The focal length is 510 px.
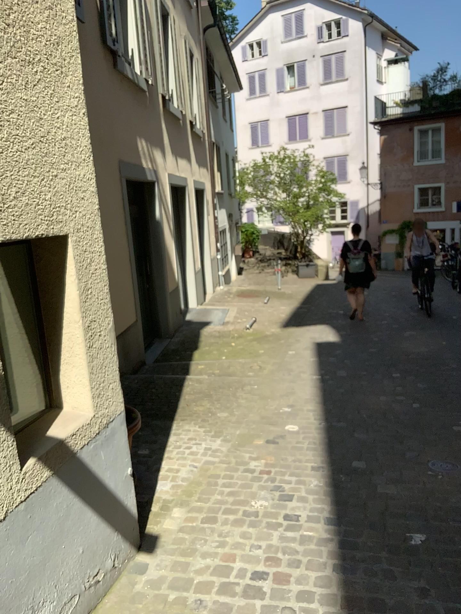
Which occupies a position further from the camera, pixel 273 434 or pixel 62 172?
pixel 273 434

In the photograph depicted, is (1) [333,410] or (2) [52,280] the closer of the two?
(2) [52,280]

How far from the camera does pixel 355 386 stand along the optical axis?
498 cm

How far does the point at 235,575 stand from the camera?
224 centimetres

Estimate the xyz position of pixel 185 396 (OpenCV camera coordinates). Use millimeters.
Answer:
(-450, 876, 4965)

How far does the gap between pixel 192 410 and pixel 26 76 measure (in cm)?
327

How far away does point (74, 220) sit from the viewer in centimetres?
201

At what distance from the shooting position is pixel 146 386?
16.2 feet

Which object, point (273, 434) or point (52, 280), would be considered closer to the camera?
point (52, 280)

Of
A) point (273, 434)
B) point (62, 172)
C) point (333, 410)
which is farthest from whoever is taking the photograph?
point (333, 410)

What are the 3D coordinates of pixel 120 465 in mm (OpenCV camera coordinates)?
(-507, 730, 2340)

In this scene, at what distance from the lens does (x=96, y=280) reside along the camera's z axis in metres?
2.17

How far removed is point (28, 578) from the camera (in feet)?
5.59

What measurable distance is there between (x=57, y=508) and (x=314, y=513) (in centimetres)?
141

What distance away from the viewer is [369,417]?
4105 mm

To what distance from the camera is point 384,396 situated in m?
4.62

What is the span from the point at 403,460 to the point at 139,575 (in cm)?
184

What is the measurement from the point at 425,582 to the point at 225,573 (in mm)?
844

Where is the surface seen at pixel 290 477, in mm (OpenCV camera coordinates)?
(362, 1056, 3150)

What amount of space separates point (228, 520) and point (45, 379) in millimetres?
1236

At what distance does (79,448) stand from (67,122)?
1267 millimetres

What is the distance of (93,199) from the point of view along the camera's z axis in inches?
83.6

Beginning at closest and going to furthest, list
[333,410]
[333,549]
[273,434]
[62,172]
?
[62,172] < [333,549] < [273,434] < [333,410]
